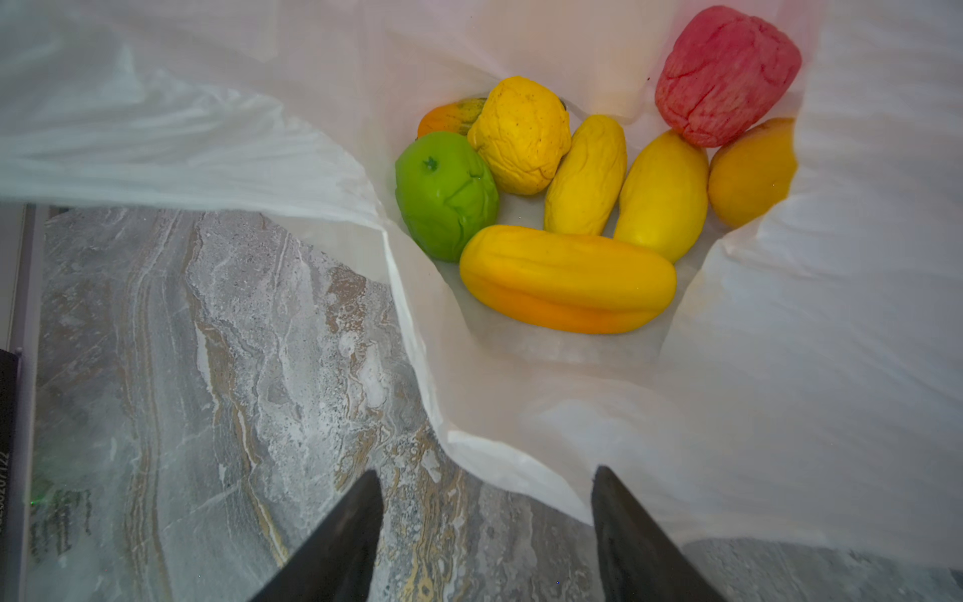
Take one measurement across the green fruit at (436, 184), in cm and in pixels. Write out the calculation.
True span ≈ 6.6 cm
Edge pixels: (407, 148), (475, 233)
Span in the image = √((475 − 407)² + (233 − 148)²) = 109 px
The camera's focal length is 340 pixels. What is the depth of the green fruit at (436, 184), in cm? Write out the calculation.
Distance = focal length × true span ÷ span in the image = 340 × 6.6 ÷ 109 = 20.6 cm
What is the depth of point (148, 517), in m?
0.172
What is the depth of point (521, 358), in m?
0.207
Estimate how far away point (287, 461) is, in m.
0.182
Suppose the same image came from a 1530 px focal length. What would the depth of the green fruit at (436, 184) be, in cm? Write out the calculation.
Distance = focal length × true span ÷ span in the image = 1530 × 6.6 ÷ 109 = 92.6 cm
